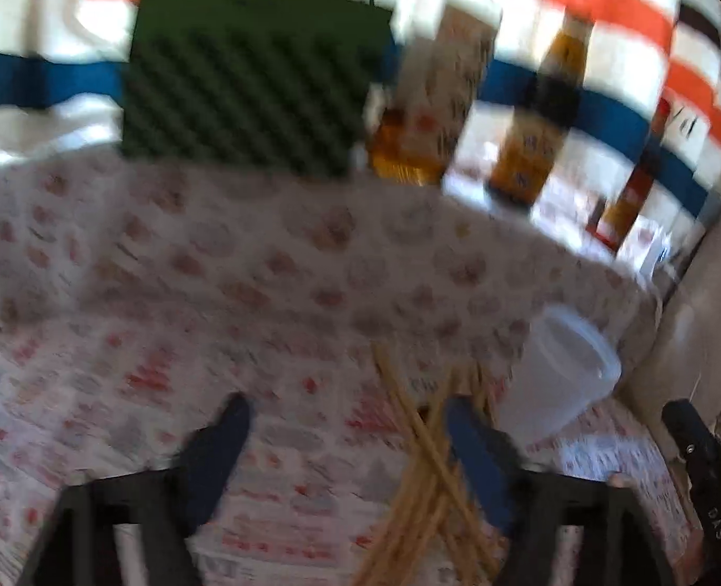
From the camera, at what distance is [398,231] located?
25.7cm

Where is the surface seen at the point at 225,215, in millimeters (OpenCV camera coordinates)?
(-102, -60, 226)

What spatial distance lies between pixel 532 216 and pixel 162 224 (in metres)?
0.36

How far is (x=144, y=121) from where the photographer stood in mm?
160

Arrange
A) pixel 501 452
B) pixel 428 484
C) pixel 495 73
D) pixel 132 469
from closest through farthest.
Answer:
1. pixel 501 452
2. pixel 132 469
3. pixel 428 484
4. pixel 495 73

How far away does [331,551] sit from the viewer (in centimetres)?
14.2

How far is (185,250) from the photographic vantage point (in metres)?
0.24

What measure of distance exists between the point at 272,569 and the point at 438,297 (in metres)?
0.26

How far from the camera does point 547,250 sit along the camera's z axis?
11.16 inches

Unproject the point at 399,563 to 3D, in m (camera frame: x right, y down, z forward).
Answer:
(0.026, 0.161, 0.142)

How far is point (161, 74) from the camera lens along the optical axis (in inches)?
5.61

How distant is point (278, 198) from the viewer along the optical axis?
0.741 ft

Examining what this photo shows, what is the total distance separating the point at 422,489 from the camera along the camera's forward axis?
19.1 centimetres

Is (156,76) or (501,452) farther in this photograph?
(156,76)

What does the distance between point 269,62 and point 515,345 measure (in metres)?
0.38
